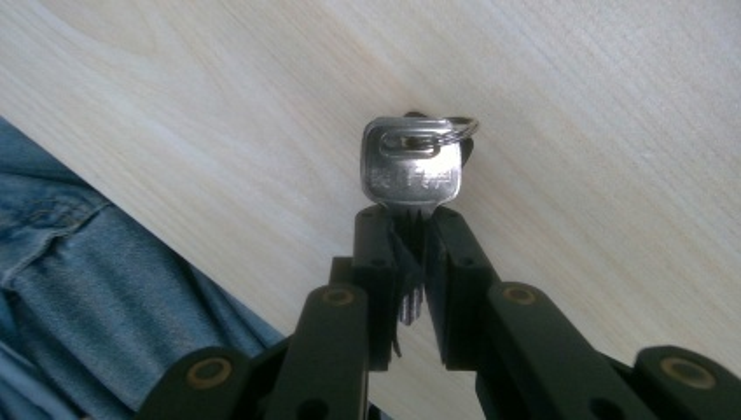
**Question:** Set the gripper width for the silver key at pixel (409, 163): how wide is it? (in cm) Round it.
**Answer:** 2 cm

